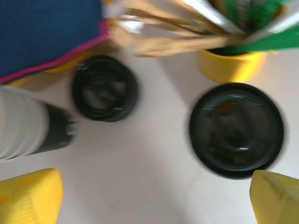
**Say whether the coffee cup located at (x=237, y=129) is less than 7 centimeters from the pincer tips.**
nope

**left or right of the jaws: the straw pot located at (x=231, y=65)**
right

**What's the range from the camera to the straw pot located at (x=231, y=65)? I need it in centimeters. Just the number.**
25.0

